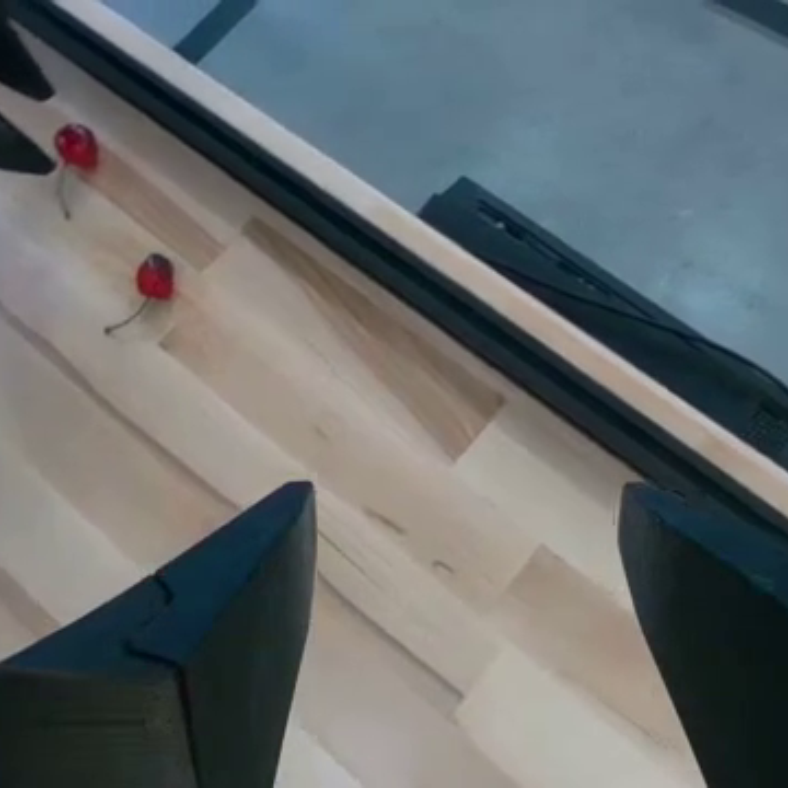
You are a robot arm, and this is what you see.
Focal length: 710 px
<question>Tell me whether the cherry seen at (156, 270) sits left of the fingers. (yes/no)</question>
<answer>yes</answer>
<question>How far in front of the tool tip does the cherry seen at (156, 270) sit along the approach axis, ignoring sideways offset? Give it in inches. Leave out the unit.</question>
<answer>10.7</answer>
